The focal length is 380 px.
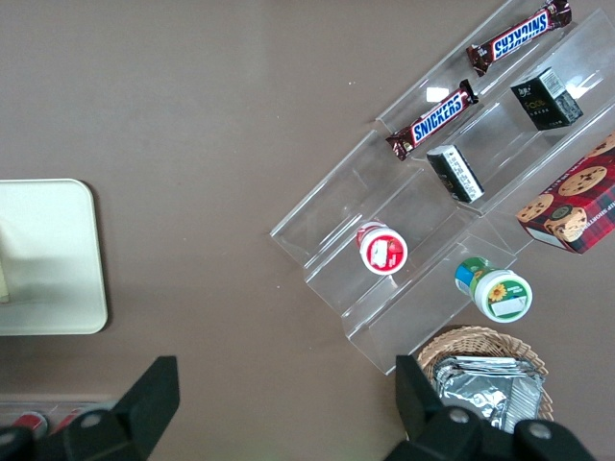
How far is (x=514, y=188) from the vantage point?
42.6 centimetres

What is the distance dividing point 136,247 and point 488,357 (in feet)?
1.879

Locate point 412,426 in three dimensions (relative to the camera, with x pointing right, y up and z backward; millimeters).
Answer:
(30, -61, -116)

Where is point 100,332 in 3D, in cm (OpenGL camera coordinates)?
(-35.3, -17.5, -63.6)

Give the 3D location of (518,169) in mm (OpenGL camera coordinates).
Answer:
(301, 86, -563)

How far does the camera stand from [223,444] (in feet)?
2.182

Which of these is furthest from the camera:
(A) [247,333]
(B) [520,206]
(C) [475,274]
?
(A) [247,333]

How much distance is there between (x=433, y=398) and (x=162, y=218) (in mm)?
564

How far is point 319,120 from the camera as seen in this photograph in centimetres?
57.3

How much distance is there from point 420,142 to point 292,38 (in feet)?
0.790

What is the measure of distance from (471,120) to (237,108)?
1.129ft

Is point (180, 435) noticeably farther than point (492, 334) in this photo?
Yes

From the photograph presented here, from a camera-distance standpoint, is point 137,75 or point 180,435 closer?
point 137,75

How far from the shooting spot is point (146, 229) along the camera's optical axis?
0.604 metres

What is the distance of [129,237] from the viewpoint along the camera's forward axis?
606mm

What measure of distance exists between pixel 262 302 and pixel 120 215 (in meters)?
0.262

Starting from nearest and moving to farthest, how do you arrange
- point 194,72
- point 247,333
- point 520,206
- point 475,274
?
point 475,274 < point 520,206 < point 194,72 < point 247,333

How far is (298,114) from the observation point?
57.1 centimetres

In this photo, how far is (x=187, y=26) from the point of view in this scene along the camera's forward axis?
552 mm

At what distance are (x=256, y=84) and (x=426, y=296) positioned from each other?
0.390m

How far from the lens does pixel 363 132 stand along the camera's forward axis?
575mm

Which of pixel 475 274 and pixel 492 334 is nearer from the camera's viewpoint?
pixel 475 274

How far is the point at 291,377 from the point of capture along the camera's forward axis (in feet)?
2.112
